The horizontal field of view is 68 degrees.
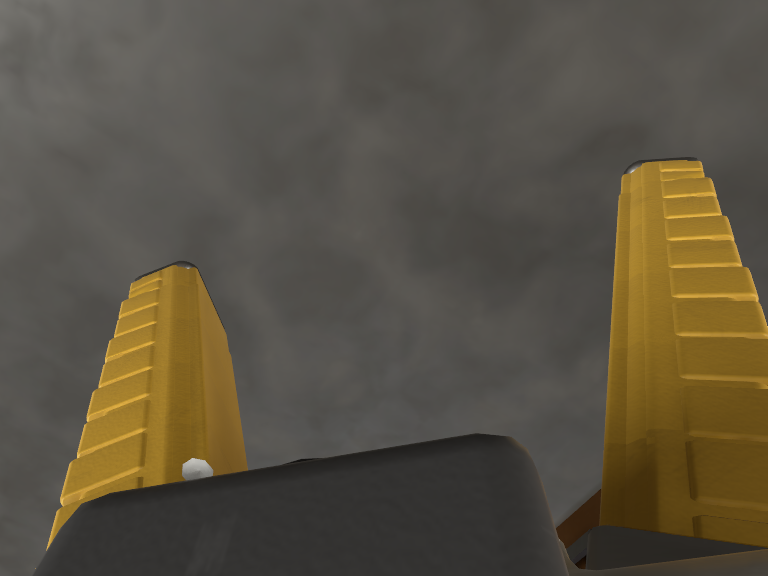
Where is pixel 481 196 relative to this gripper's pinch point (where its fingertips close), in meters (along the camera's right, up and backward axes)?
(0.038, 0.033, -0.095)

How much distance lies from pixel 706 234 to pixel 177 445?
0.340 feet

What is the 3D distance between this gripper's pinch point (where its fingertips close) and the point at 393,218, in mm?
104

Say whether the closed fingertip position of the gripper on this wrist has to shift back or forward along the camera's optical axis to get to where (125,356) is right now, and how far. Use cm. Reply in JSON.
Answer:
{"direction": "back", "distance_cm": 4.7}

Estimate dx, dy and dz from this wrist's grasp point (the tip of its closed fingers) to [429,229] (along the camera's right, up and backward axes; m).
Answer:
(0.015, 0.018, -0.104)

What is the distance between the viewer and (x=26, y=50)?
23.7cm

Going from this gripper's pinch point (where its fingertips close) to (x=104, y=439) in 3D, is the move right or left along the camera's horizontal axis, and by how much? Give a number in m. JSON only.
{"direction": "left", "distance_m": 0.055}

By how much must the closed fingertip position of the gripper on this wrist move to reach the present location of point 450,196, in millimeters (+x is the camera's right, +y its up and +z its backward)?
(24, 33, -95)

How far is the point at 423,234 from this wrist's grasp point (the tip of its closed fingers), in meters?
0.107

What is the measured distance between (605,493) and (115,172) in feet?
0.845

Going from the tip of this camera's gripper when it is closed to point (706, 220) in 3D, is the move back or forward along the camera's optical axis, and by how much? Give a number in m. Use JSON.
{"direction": "back", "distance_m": 0.056}

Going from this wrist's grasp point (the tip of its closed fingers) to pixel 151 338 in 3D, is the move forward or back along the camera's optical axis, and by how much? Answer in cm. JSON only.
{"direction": "back", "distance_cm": 4.2}

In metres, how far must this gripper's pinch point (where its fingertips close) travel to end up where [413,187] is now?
0.101

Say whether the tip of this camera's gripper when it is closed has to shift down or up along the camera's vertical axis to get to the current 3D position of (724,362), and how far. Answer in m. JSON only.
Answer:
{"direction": "down", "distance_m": 0.020}

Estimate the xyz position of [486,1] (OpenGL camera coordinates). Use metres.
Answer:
(0.041, 0.114, -0.225)

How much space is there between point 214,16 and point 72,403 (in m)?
0.231

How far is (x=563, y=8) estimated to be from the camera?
0.226 metres

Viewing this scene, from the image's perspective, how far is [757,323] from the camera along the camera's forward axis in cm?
8.4

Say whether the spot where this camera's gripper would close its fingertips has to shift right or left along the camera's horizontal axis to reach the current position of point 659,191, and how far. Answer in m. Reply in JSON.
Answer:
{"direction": "right", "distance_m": 0.057}

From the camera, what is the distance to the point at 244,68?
0.785 ft
